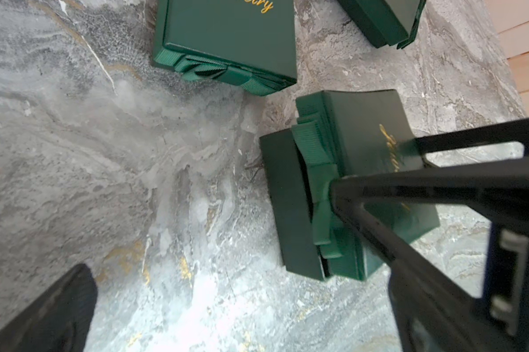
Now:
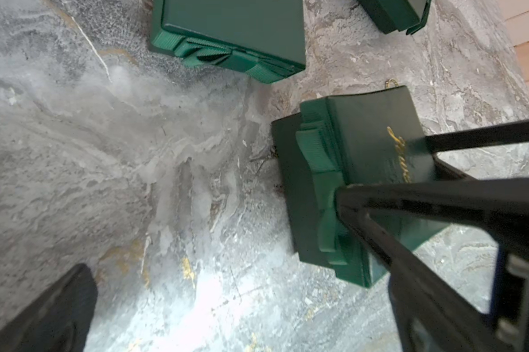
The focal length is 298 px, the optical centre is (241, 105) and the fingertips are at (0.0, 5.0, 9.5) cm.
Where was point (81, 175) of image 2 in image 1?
[88, 180]
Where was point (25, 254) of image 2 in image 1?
[37, 252]
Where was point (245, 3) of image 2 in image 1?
[240, 23]
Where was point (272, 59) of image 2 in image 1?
[265, 74]
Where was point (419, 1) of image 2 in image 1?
[408, 18]
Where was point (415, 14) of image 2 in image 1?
[404, 29]
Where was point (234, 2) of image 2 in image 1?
[230, 23]
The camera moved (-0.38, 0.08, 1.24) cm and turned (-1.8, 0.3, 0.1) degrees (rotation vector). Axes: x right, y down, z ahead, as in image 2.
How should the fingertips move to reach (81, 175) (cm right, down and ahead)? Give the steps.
Match in image 1: (88, 180)
Lens distortion: small
With the camera's turn undone = (88, 180) rotated by (1.8, -0.3, -0.1) degrees = (87, 171)
Disparity in x = 87 - 81 = 6 px, too small to triangulate
Estimated depth ≈ 12.9 cm
Right of the camera ≈ -6.9 cm
Down from the camera ≈ 2.8 cm
Offset = (right, down, depth) - fingertips = (-6.9, 2.8, 12.9) - (0.0, 5.0, 9.5) = (-6.9, -2.2, 3.4) cm
Between the fingers? no
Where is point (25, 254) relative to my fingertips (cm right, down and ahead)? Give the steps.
Match in image 1: (37, 252)
Lens distortion: small
With the camera's turn undone = (37, 252) rotated by (1.8, -0.3, -0.1) degrees = (38, 241)
Disparity in x = 38 - 25 = 13 px
Pixels from centre = 38 - 241 = -203 px
Depth = (focal length · move right - pixels from centre · move ahead) / disparity = (298 · (-0.38) - (-203) · 1.24) / 13 = (-113.24 - (-251.72)) / 13 = 138.48 / 13 = 10.7 cm
Right of the camera ≈ -7.7 cm
Down from the camera ≈ 5.0 cm
Offset = (right, down, depth) - fingertips = (-7.7, 5.0, 10.7) - (0.0, 5.0, 9.5) = (-7.7, 0.0, 1.2) cm
Between the fingers? no
